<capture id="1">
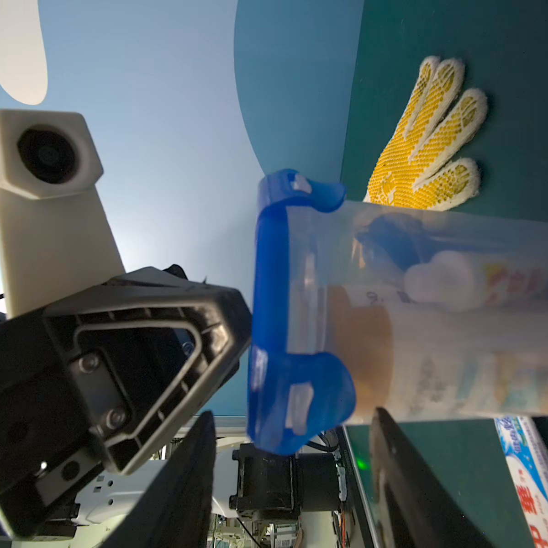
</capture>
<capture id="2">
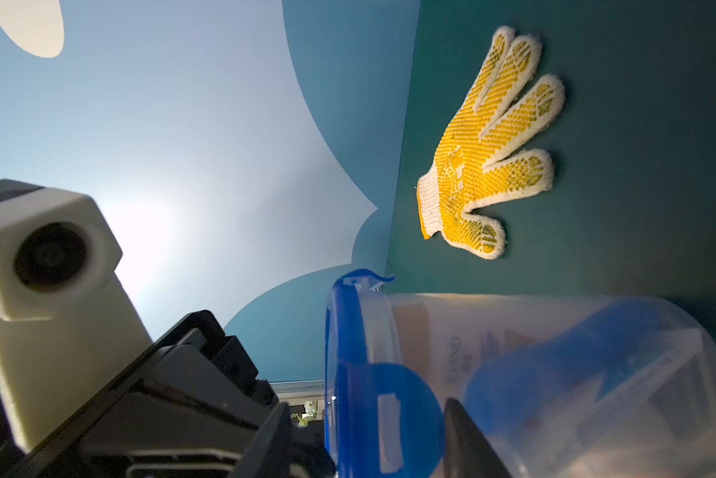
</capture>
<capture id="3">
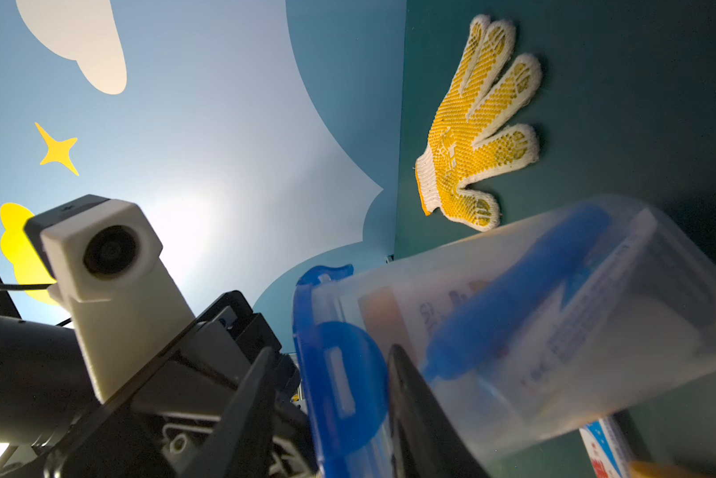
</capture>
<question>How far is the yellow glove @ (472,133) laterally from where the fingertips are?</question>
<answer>Right 5.2 inches</answer>
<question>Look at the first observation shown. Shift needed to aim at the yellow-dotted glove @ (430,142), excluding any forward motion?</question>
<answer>Right 4.6 inches, then up 2.1 inches</answer>
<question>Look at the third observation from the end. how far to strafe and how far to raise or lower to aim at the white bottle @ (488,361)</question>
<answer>Right 2.4 inches, then up 0.8 inches</answer>
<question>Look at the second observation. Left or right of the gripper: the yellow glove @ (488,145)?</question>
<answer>Right</answer>
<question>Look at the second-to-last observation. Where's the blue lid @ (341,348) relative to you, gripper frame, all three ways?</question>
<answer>Left 0.2 inches, then up 0.8 inches, then forward 0.3 inches</answer>
